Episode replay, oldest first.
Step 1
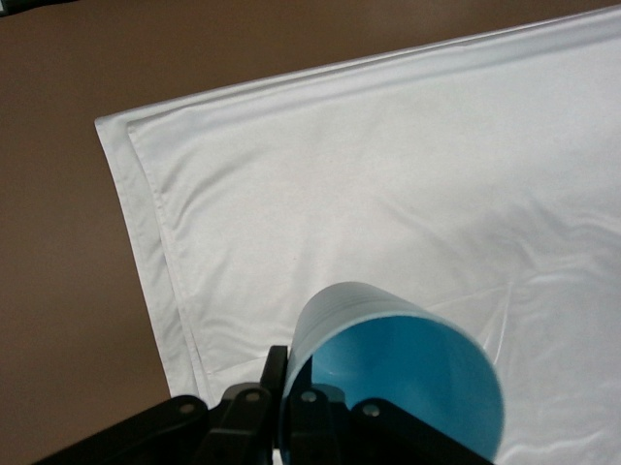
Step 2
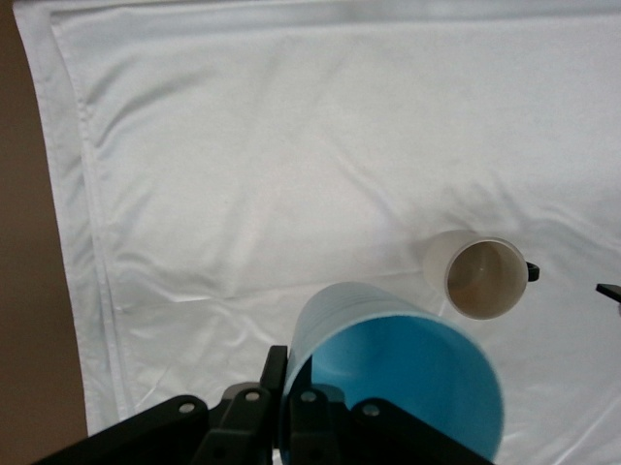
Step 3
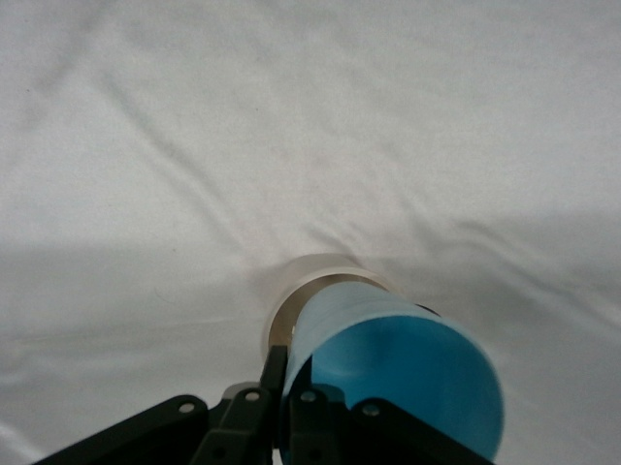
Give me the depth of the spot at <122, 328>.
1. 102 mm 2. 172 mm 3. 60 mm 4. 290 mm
4
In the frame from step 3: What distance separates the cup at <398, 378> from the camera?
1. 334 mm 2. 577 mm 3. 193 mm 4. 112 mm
3
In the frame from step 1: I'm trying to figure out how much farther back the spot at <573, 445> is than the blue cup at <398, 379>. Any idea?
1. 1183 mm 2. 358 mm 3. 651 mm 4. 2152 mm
2
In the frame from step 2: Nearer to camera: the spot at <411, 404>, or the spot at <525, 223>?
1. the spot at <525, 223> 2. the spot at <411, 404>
2
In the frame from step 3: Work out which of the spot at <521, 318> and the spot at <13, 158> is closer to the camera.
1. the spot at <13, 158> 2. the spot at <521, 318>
1
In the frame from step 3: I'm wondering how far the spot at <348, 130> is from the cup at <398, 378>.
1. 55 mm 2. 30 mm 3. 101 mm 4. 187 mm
4
